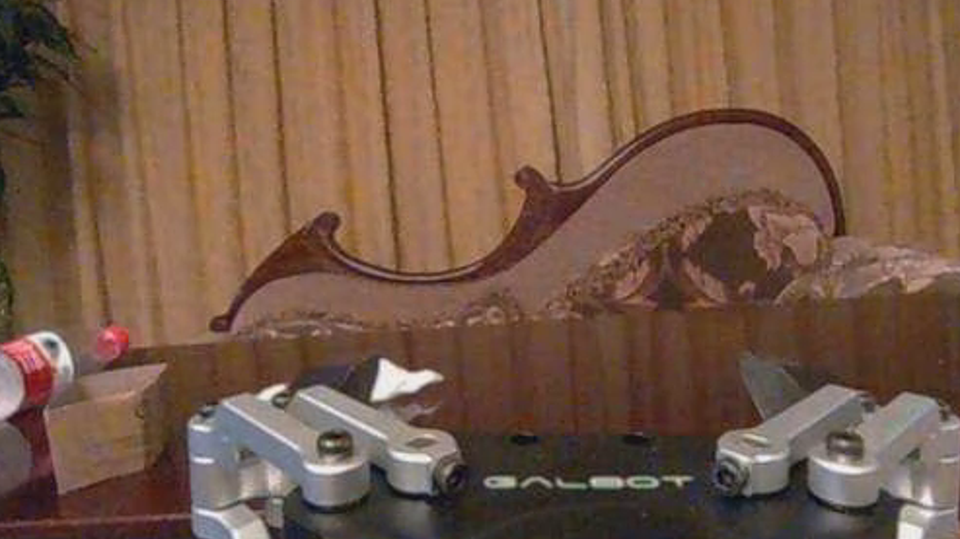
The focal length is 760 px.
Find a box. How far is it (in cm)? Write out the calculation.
Pixel: (108, 431)
Endpoints: (50, 439), (164, 416)
Size in pixels = √((164 - 50)² + (439 - 416)²) = 116 px
Real size ≈ 7.3 cm
Distance from the camera = focal length × real size / size in pixels = 760 × 7.3 / 116 = 47.8 cm
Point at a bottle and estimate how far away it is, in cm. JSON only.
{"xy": [16, 376], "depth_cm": 64.1}
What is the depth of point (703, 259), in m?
1.73
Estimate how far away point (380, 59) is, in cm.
257.0
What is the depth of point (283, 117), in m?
2.60
